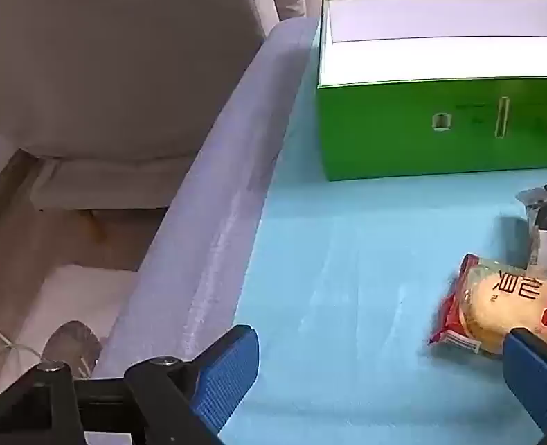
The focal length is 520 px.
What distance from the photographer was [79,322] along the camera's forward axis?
920mm

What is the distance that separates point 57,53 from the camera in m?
0.581

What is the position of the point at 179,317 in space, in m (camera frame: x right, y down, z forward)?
(-0.051, 0.050, 0.268)

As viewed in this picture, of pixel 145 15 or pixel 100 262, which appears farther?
pixel 100 262

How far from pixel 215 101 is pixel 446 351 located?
54.1 cm

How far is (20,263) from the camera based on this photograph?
1.088 m

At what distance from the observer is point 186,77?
64.1 centimetres

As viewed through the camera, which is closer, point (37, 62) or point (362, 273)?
point (362, 273)

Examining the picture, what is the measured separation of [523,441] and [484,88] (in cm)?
19.0

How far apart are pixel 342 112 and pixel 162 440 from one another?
0.793 feet

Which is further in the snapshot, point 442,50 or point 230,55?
point 230,55

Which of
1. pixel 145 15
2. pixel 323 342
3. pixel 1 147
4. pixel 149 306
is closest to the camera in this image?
pixel 323 342

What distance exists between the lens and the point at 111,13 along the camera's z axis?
1.681ft

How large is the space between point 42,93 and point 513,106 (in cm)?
62.9

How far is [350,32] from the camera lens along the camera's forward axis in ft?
1.486

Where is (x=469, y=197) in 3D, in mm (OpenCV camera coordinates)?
(118, -15, 296)

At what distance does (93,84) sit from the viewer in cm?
65.5

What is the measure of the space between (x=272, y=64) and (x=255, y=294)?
26.0 cm

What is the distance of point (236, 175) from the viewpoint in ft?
1.138

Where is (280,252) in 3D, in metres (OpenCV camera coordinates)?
(0.004, 0.017, 0.291)

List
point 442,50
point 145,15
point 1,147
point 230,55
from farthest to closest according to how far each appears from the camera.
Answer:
1. point 1,147
2. point 230,55
3. point 145,15
4. point 442,50

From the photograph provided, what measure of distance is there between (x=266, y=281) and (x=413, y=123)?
123 mm

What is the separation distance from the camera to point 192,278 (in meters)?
0.286
